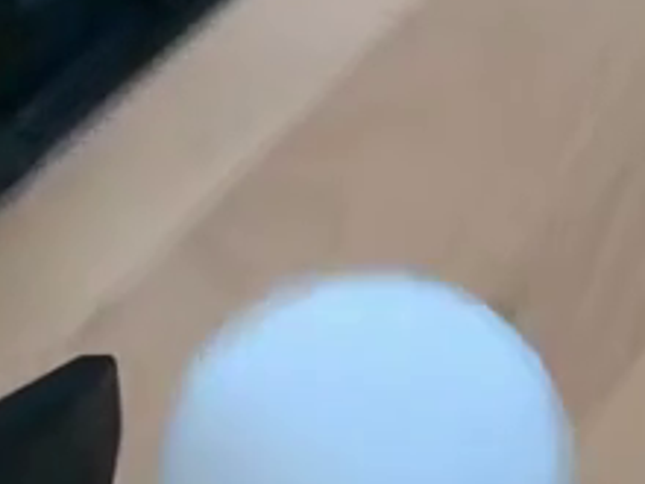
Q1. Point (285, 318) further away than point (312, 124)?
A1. no

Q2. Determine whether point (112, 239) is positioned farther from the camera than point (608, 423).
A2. yes

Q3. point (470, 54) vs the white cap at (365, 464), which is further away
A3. point (470, 54)

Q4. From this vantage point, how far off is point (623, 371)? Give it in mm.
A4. 170 mm

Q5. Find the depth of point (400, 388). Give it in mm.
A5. 105 mm

